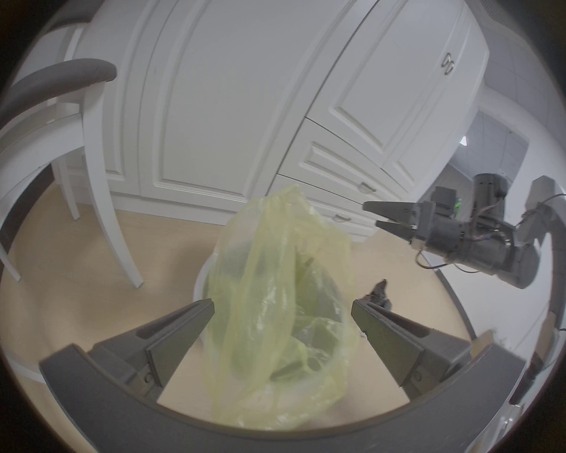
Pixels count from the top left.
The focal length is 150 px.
- larger camera distance point (210, 201) or point (321, 103): Point (210, 201).
- depth reading for point (266, 189): 0.488 metres.
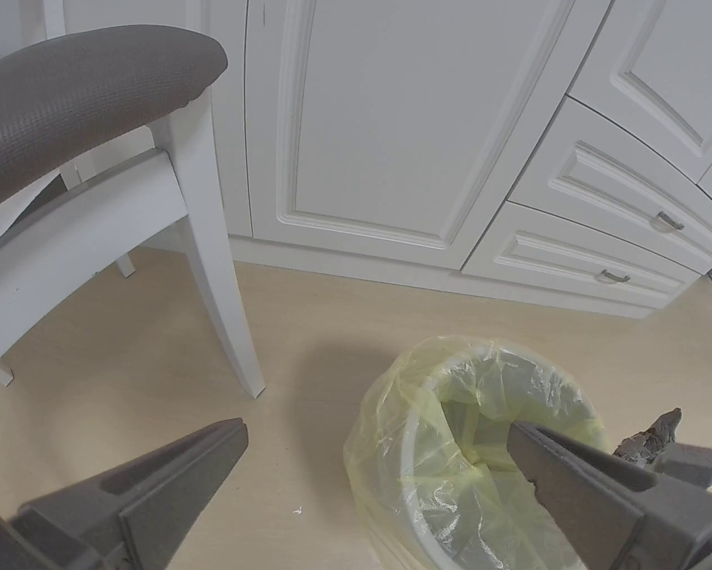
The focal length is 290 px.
- larger camera distance point (424, 261) or point (403, 533): Point (424, 261).
- depth reading for point (277, 67): 0.289 metres.
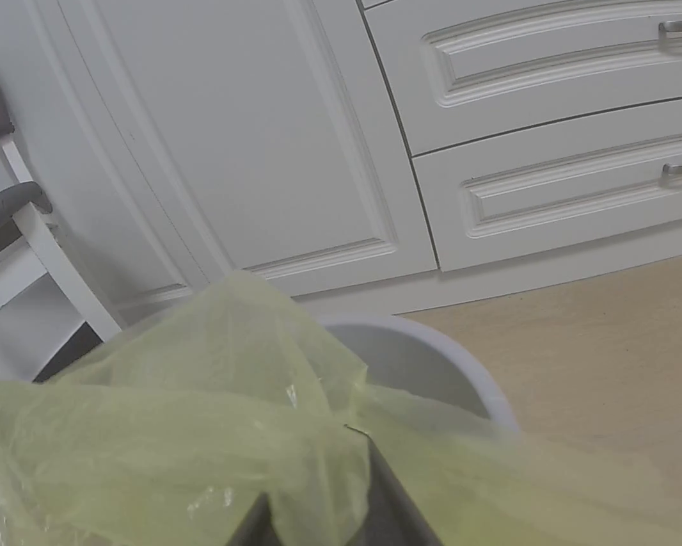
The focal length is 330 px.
- larger camera distance point (111, 268) or point (308, 151): Point (111, 268).
- depth reading for point (439, 15): 0.291 metres.
